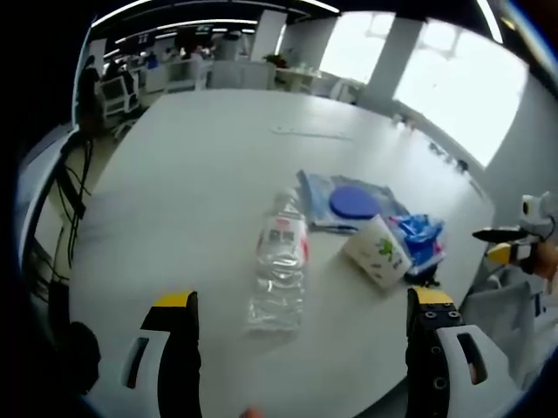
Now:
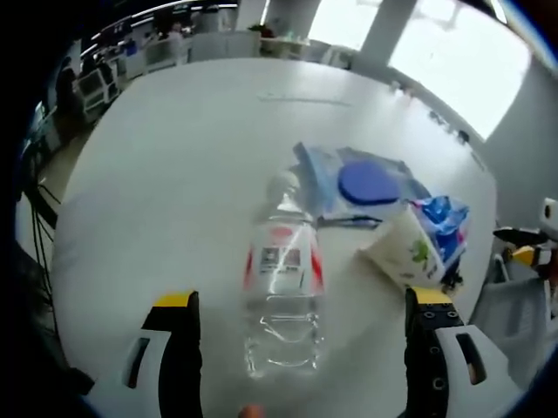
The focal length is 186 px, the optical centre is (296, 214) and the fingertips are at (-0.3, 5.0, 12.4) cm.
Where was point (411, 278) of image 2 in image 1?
[380, 268]
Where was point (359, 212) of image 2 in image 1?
[343, 223]
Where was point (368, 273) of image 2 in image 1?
[348, 266]
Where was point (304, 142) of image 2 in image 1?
[305, 170]
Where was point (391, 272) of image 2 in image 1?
[365, 264]
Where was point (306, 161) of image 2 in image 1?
[305, 184]
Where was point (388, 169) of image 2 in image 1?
[373, 192]
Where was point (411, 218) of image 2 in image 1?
[379, 223]
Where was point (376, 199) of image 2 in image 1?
[359, 215]
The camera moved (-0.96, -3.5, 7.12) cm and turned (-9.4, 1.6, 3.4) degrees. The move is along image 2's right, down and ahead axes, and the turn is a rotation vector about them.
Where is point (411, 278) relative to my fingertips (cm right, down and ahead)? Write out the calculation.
In image 1: (380, 268)
Lens distortion: too large to triangulate
Depth by eye: about 14.3 cm
Right of the camera: about 10.9 cm
Down from the camera: about 6.1 cm
From the fingertips = (right, down, depth) - fingertips = (10.9, 6.1, 14.3) - (-0.3, 5.0, 12.4) = (11.2, 1.1, 1.9) cm
Between the fingers? no
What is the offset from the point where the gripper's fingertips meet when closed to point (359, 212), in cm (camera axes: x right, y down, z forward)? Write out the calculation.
In image 1: (343, 223)
Lens distortion: small
With the camera's turn undone = (343, 223) rotated by (9.4, -1.6, -3.4) degrees = (337, 190)
Shift in x = 337 - 359 = -22 px
Pixels from centre = 337 - 296 = 41 px
Depth = (focal length * move right - pixels from centre * move ahead) / shift = (186 * (-0.96) - 41 * 7.12) / (-22) = (-178.56 - 291.92) / (-22) = -470.48 / (-22) = 21.4 cm
Right of the camera: about 7.6 cm
Down from the camera: about -0.2 cm
From the fingertips = (right, down, depth) - fingertips = (7.6, -0.2, 21.4) - (-0.3, 5.0, 12.4) = (7.9, -5.2, 9.0) cm
Between the fingers? no
